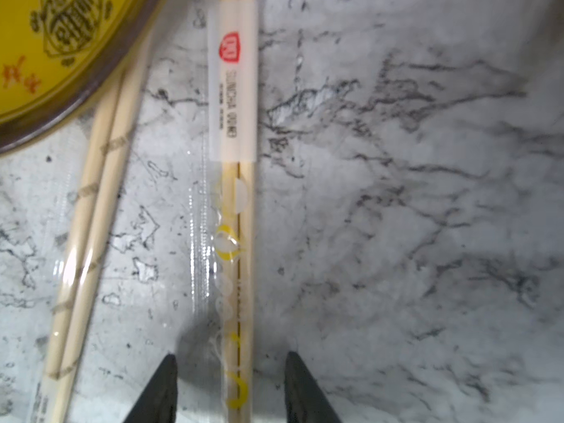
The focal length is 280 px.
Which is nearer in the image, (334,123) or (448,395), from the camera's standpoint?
(334,123)

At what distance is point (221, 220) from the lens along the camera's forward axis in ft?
0.28

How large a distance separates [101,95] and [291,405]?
0.10 metres

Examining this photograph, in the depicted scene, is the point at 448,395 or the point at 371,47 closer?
the point at 371,47

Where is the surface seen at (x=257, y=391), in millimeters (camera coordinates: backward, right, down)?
(-99, -9, 60)

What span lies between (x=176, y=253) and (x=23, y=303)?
59 mm

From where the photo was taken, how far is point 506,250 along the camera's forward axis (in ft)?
0.32

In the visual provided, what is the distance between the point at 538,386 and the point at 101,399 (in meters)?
0.15

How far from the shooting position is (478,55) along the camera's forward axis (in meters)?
0.09

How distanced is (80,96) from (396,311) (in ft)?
0.36

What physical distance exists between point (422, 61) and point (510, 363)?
0.312ft

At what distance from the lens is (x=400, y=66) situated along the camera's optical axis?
0.277 feet

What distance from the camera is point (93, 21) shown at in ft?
0.21

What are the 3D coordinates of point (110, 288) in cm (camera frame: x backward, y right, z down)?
(-8.5, -5.8, 2.5)

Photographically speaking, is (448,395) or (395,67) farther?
(448,395)

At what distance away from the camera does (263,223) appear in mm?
88

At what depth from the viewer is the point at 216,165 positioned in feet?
0.27

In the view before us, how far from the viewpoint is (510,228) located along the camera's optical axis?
9.8 cm

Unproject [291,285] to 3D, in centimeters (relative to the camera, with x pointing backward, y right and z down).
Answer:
(-9.3, 0.2, 2.2)

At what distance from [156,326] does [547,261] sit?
12.5cm

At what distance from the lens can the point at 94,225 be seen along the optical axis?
0.08m
